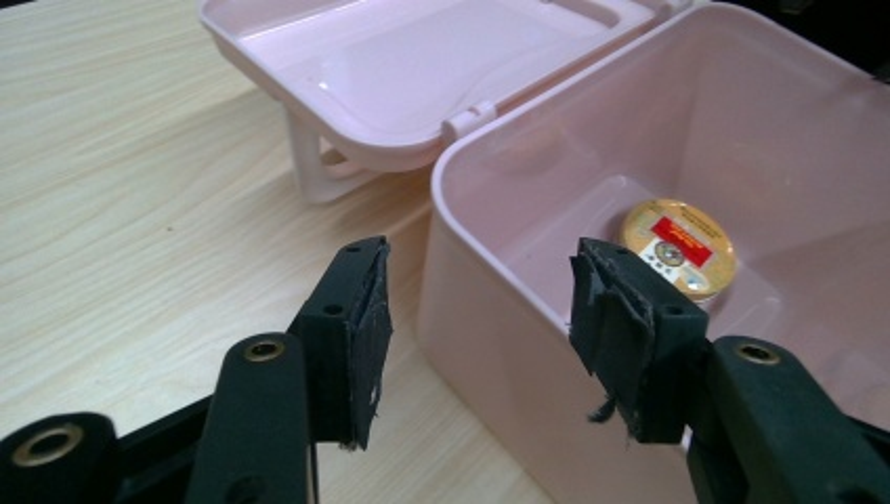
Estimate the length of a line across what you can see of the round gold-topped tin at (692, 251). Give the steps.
True span ~ 6.7 cm
Edge pixels: (637, 208), (729, 281)
Span in pixels = sqrt((729 - 637)**2 + (281 - 208)**2) = 117 px
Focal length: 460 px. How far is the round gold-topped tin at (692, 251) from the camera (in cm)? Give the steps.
Distance = focal length * true span / span in pixels = 460 * 6.7 / 117 = 26.3 cm
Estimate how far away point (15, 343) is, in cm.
22.2
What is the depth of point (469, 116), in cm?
15.8
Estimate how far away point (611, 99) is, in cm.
22.4
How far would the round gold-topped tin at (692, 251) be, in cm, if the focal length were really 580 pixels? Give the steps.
Distance = focal length * true span / span in pixels = 580 * 6.7 / 117 = 33.2 cm
